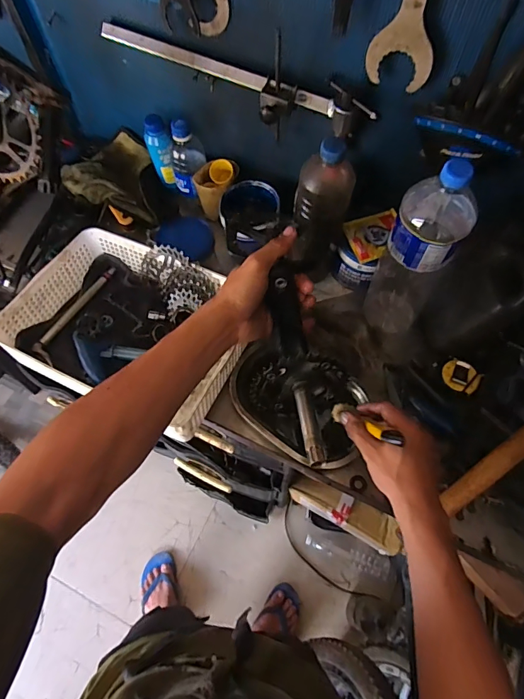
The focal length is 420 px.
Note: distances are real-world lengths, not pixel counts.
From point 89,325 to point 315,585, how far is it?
3.462 feet

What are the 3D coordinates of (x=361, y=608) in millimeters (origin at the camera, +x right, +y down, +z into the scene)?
(251, 649, 1064)

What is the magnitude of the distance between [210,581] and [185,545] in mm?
128

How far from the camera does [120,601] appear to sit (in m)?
1.26

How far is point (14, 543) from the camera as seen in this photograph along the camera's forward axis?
264mm

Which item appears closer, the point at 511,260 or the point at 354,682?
the point at 511,260

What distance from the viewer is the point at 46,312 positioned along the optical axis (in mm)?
682

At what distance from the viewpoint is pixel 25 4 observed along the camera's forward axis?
666 millimetres

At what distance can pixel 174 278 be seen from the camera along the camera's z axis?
68.3 centimetres

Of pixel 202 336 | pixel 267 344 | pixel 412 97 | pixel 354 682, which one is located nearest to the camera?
pixel 202 336

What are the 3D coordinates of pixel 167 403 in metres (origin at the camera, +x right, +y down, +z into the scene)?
(-0.093, 0.053, 0.415)

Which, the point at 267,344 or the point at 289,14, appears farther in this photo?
the point at 267,344

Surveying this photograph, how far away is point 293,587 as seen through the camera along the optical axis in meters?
1.27

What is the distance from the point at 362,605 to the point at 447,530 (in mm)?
768

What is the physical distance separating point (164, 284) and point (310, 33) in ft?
1.30

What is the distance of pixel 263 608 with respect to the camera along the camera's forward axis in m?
1.23

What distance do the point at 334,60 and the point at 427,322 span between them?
0.39 m

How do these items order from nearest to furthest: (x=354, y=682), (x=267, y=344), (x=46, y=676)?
(x=267, y=344) < (x=354, y=682) < (x=46, y=676)

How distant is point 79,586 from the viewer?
127.7 cm

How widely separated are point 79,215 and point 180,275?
266 millimetres

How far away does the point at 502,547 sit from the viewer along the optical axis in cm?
55.9

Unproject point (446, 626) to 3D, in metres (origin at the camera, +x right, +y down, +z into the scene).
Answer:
(0.171, 0.256, 0.392)

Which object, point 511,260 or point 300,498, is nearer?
point 511,260
